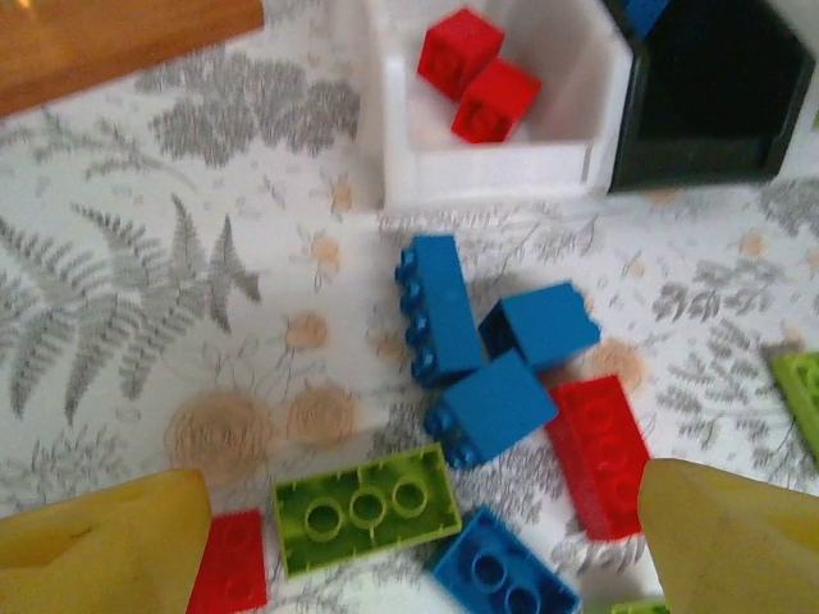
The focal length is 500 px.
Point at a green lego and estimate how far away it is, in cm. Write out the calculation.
Location: (393, 502)
Edge pixels: (279, 531), (451, 487)
Size in the image = √((451 - 279)² + (531 - 487)²) = 178 px
Physical size ≈ 6.3 cm
Depth = focal length · physical size / size in the image = 500 · 6.3 / 178 = 17.7 cm
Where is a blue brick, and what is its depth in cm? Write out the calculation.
Location: (495, 406)
Edge pixels: (440, 443), (537, 380)
Size in the image = √((537 - 440)² + (443 - 380)²) = 116 px
Physical size ≈ 4.7 cm
Depth = focal length · physical size / size in the image = 500 · 4.7 / 116 = 20.3 cm
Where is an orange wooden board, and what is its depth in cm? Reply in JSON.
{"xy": [64, 47], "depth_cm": 24.5}
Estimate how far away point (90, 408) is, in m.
0.194
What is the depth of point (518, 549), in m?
0.185
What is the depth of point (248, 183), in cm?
25.4
